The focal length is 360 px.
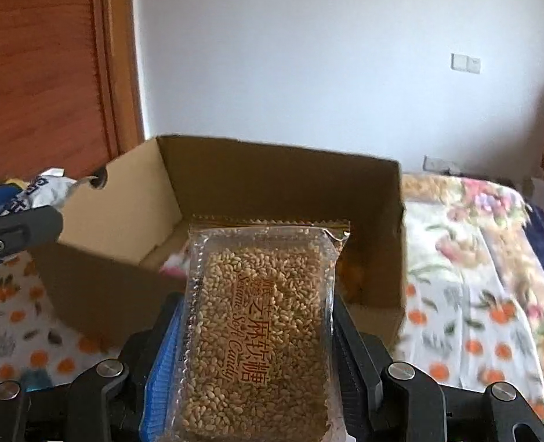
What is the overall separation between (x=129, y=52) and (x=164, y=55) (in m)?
0.22

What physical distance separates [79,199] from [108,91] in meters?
0.95

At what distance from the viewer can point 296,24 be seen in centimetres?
172.0

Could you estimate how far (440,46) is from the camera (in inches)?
61.99

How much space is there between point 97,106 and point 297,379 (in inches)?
47.99

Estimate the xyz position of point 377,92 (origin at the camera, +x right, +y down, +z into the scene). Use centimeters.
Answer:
(58.4, -69.4, 180.1)

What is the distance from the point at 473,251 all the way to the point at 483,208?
26.3cm

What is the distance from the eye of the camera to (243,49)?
1860 mm

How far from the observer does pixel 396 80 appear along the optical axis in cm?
173.8

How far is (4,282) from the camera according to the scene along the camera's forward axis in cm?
35.3

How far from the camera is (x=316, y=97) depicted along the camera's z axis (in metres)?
1.90

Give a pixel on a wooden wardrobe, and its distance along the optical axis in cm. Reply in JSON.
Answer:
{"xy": [3, 17], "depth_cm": 60.1}

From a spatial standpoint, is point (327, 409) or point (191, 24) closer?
point (327, 409)

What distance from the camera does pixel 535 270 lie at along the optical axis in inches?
29.69

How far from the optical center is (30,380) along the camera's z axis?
23.5cm

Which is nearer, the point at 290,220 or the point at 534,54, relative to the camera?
the point at 290,220

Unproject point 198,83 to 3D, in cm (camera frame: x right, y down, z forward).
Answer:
(-44.2, -83.8, 202.8)
